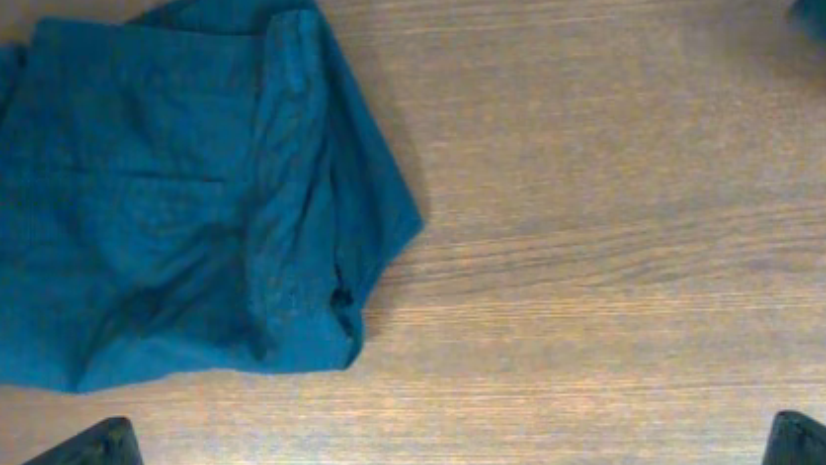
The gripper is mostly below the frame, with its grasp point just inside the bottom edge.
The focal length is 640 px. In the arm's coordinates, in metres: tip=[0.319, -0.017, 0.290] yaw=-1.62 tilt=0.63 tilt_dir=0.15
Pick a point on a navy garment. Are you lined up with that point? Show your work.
Navy garment: at (194, 218)
Where the gripper would land if lowered vertically: (525, 355)
Error right in the image: about -0.207 m
Error up in the image: about 0.083 m
Image right, in the arm's axes = (cos(yaw), sin(yaw)) = (cos(-1.62), sin(-1.62)) = (-0.049, -0.999)
Image up, in the arm's axes = (-sin(yaw), cos(yaw)) = (0.999, -0.049)
Move = error right * image right + error up * image up = -0.207 * (-0.049, -0.999) + 0.083 * (0.999, -0.049) = (0.093, 0.203) m
New position = tip + move = (0.319, -0.017) + (0.093, 0.203) = (0.412, 0.186) m
Length of the move = sqrt(0.093^2 + 0.203^2) = 0.223 m
Lined up (within 0.02 m)? 0.223 >= 0.02, so no
